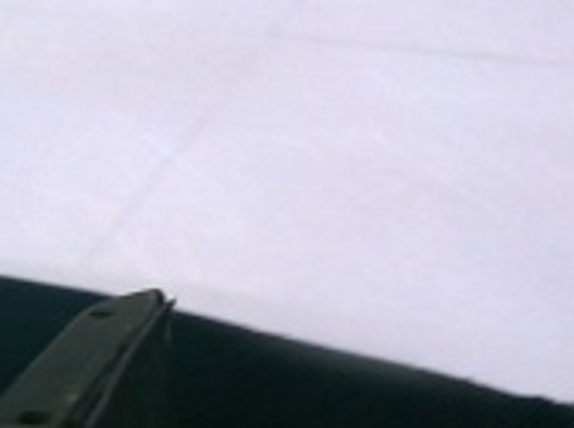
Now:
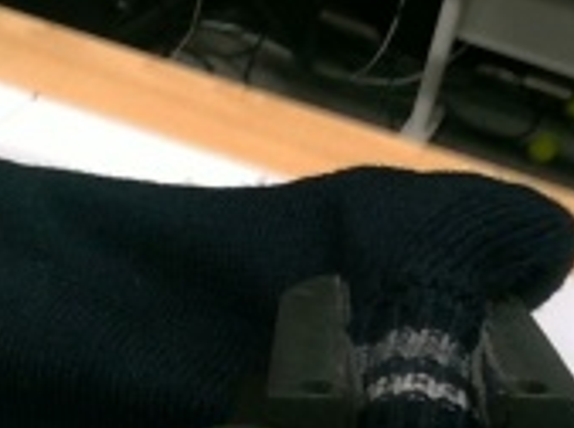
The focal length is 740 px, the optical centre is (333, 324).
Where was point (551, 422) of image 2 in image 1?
on the gripper
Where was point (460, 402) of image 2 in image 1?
on the gripper
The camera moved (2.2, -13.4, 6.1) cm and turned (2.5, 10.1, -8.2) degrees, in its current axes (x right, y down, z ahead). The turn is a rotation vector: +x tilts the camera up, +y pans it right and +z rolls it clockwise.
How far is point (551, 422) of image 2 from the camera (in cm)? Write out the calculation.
Same point in image 1: it moves with the camera, so can't triangulate
Depth ≈ 8.2 cm
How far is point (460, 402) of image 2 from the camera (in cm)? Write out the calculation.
Same point in image 1: it moves with the camera, so can't triangulate
Depth ≈ 9.1 cm
